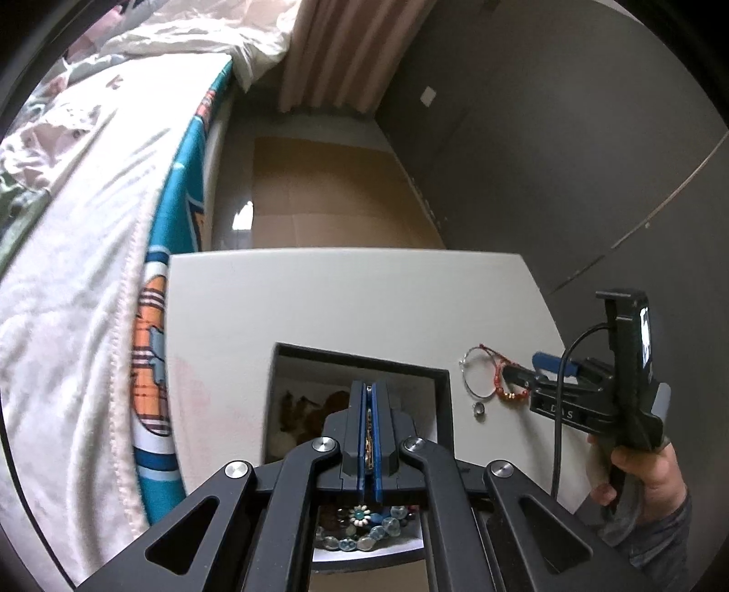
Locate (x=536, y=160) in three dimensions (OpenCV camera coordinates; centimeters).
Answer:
(50.4, -46.3, 62.0)

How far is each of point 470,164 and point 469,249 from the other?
0.321m

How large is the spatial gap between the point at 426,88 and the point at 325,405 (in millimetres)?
1418

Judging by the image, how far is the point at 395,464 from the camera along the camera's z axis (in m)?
0.073

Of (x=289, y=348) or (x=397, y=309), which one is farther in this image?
(x=397, y=309)

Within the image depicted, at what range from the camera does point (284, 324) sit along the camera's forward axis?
0.202m

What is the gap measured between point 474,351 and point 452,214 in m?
0.864

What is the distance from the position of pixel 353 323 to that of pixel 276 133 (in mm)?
1209

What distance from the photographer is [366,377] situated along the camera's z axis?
0.167 m

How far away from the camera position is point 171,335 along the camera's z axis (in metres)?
0.163

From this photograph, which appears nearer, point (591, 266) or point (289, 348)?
point (289, 348)

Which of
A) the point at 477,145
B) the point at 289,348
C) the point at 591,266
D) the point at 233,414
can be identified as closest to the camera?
the point at 289,348

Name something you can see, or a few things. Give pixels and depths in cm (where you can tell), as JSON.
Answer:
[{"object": "open black box", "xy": [444, 378], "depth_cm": 16.6}, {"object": "bracelet", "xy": [499, 385]}, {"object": "bed", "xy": [91, 273]}]

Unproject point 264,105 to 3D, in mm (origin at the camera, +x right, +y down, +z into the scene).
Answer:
(-509, -1062, 1049)

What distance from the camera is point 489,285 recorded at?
12.34 inches

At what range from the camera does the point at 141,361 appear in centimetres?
15.0

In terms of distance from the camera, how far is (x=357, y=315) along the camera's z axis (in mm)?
229

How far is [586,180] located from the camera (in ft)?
1.619
